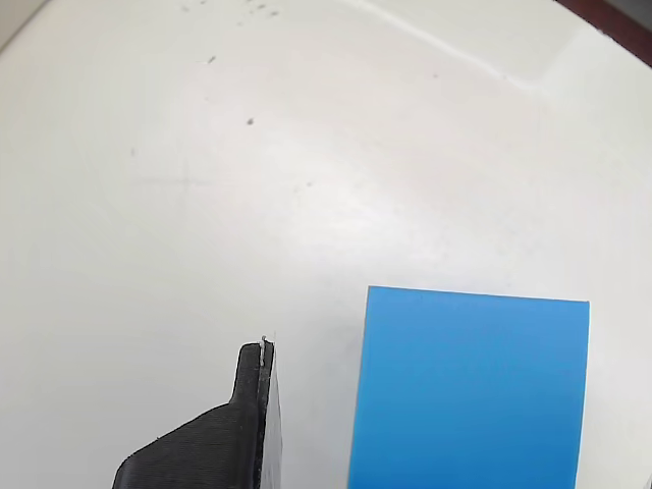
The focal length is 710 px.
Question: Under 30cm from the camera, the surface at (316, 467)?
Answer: yes

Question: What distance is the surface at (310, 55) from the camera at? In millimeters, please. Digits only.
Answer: 238

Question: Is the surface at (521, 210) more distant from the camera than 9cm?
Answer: yes

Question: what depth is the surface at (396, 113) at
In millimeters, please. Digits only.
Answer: 230

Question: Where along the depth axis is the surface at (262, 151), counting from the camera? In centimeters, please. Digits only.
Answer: 22.9

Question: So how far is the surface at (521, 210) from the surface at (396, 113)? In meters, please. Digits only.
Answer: 0.052

